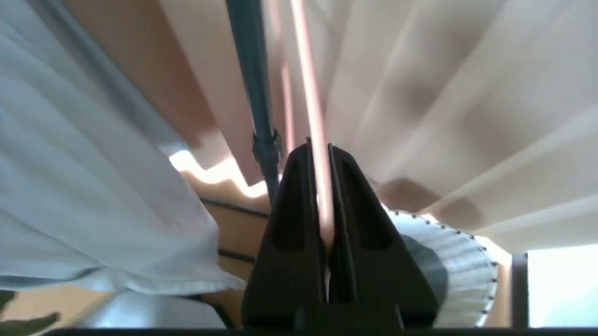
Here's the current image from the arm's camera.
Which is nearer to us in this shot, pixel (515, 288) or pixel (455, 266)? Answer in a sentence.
Between pixel (515, 288) and pixel (455, 266), the one that comes first in depth is pixel (455, 266).
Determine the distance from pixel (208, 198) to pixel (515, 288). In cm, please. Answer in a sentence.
The 3D distance between pixel (208, 198) and pixel (515, 288) comes to 109.5 cm.
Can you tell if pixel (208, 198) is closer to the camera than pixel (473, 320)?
no
